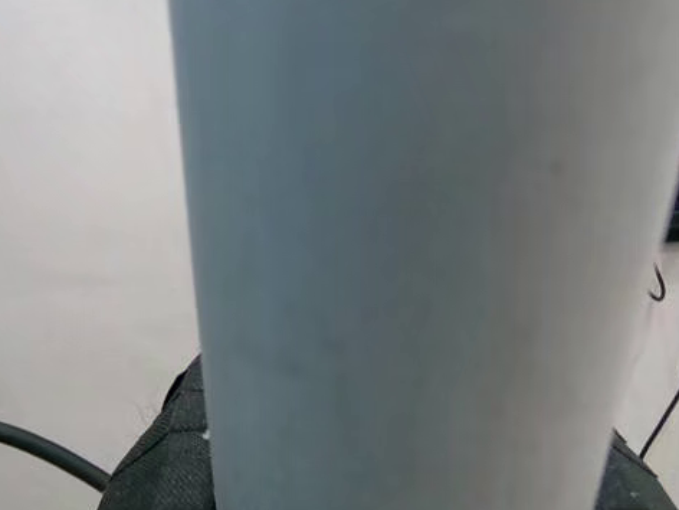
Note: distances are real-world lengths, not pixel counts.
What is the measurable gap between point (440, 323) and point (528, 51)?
0.024 meters

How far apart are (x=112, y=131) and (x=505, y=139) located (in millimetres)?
659

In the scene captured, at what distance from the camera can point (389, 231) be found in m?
0.051

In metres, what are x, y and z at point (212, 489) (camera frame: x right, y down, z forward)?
(-0.014, 0.027, 0.065)

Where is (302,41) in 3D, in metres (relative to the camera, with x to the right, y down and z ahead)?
(-0.003, -0.018, 0.049)

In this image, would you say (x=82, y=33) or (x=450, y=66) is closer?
(x=450, y=66)

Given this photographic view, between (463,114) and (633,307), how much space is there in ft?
0.094

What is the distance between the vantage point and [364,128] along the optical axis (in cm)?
5.0

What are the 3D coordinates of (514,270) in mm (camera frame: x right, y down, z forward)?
(16, 1, 53)

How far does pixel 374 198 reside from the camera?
5.1 centimetres

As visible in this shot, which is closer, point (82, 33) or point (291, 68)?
point (291, 68)

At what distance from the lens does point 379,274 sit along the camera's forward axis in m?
0.052

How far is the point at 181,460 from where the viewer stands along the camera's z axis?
68mm

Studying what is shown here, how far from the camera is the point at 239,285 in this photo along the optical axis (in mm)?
57

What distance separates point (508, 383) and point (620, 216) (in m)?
0.018

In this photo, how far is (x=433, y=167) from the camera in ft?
0.164

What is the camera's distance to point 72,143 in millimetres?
634

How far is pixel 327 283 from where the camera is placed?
0.175ft

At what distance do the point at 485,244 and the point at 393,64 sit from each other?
0.017 meters

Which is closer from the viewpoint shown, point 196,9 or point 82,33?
point 196,9
